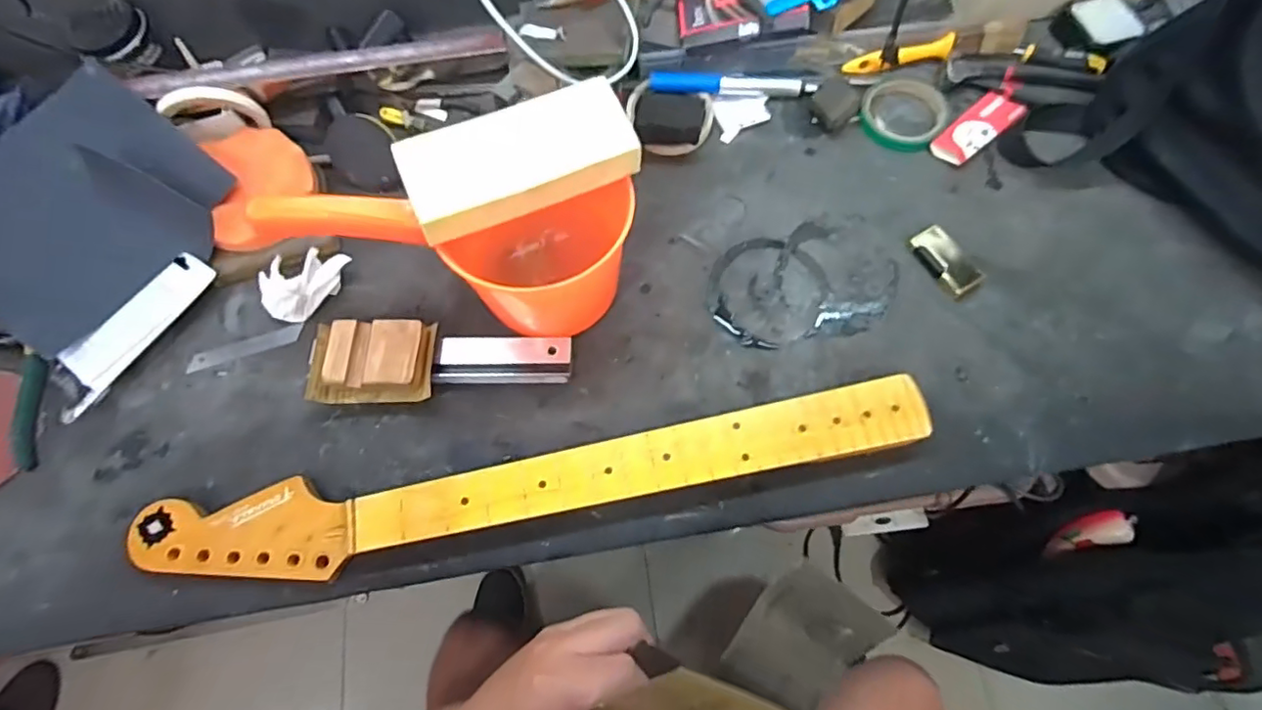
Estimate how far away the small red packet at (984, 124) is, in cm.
61.6
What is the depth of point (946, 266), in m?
0.554
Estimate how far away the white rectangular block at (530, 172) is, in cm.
43.8
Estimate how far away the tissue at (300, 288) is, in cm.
54.8
